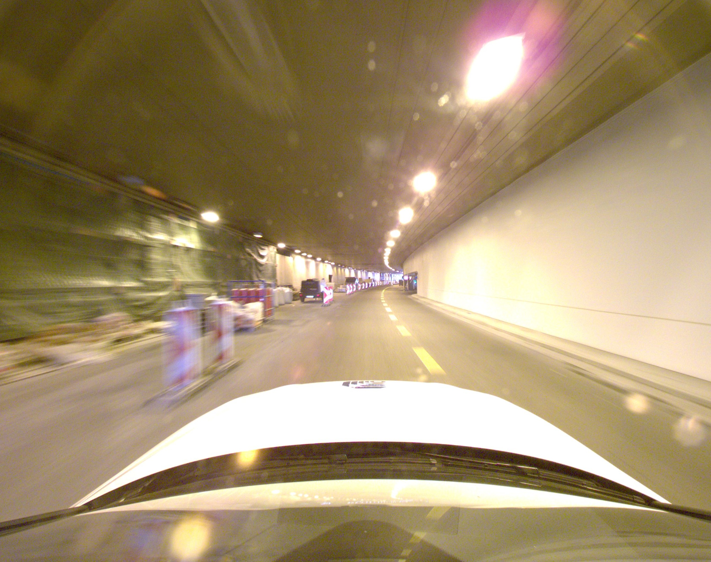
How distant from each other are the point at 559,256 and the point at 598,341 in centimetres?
202

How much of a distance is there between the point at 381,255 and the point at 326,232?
16.3 meters

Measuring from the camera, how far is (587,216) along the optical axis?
545cm

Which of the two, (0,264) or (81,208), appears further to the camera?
(81,208)

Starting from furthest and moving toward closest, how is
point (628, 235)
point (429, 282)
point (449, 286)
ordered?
point (429, 282), point (449, 286), point (628, 235)

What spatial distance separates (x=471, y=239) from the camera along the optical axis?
37.2ft

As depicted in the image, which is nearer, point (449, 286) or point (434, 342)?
point (434, 342)

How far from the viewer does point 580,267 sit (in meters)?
5.66

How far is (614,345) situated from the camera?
4899 millimetres

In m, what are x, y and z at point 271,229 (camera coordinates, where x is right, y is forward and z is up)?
(-4.95, 14.81, 2.75)

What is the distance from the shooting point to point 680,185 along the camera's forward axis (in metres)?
3.84

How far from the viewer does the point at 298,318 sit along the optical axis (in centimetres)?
1113

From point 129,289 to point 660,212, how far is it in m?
12.4

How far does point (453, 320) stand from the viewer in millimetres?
9749

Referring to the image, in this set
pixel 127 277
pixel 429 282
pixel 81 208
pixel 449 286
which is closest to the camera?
pixel 81 208

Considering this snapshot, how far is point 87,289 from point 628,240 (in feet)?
39.2

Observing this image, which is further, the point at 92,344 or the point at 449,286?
the point at 449,286

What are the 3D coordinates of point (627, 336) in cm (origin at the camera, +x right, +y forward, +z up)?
(468, 466, -98)

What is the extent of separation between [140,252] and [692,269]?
41.9ft

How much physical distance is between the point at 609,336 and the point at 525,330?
221 cm

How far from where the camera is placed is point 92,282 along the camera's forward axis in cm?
708

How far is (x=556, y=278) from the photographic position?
21.0 ft

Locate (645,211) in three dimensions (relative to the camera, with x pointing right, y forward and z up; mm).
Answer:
(4637, 4325, 1084)
